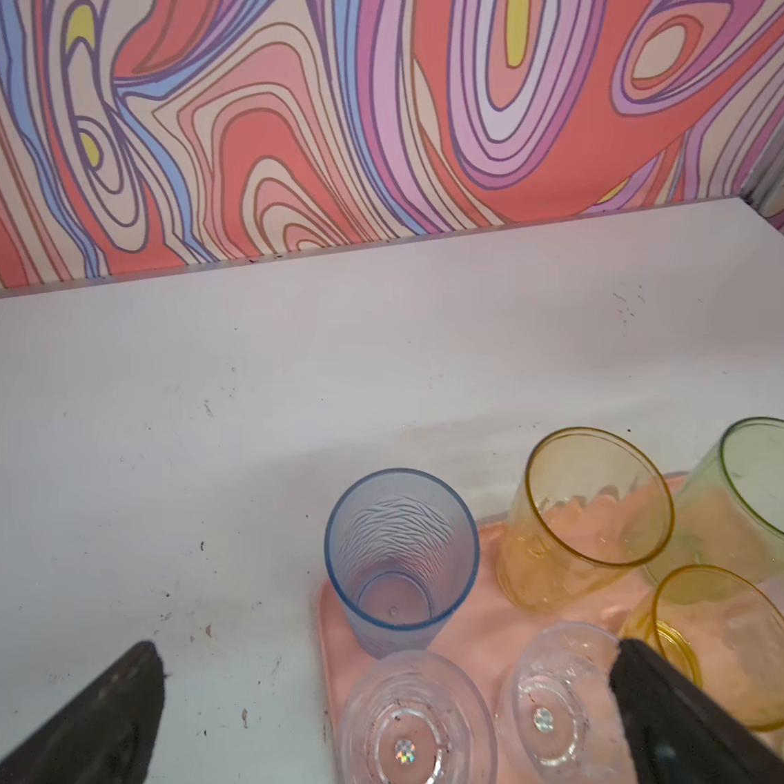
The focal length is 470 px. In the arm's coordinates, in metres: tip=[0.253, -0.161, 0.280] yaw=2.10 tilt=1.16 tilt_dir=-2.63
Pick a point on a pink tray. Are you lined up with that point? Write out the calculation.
Pink tray: at (486, 633)
Going straight down, the gripper lands at: (364, 767)
Error right in the picture ~ 0.090 m
Error up in the picture ~ 0.077 m
Picture right, in the arm's axes = (cos(yaw), sin(yaw)) = (cos(2.10), sin(2.10)) = (-0.505, 0.863)
Picture up, in the arm's axes = (-sin(yaw), cos(yaw)) = (-0.863, -0.505)
Move = error right * picture right + error up * picture up = 0.090 * (-0.505, 0.863) + 0.077 * (-0.863, -0.505) = (-0.112, 0.039) m
Target = tip + move = (0.253, -0.161) + (-0.112, 0.039) = (0.141, -0.122) m
Length of the move = sqrt((-0.112)**2 + 0.039**2) = 0.119 m
Lined up (within 0.02 m)? 0.119 >= 0.02, so no
